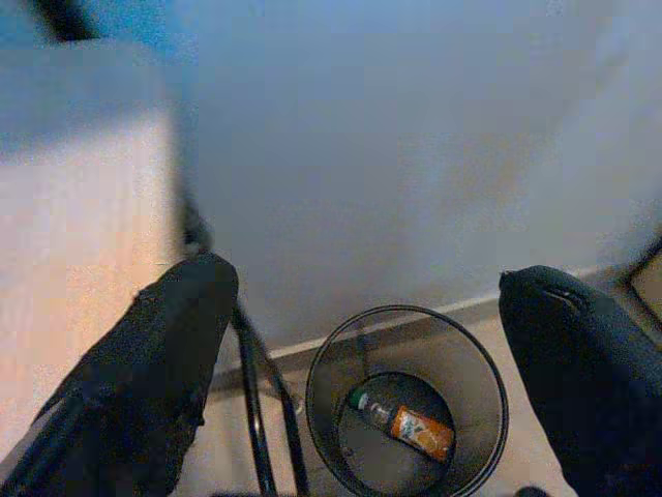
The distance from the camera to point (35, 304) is 4.7 inches.
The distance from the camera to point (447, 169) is 18.0 inches.
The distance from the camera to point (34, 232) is 5.3 inches.
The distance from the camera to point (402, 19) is 12.1 inches.
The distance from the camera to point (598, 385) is 2.6 inches.
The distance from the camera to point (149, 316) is 2.8 inches.
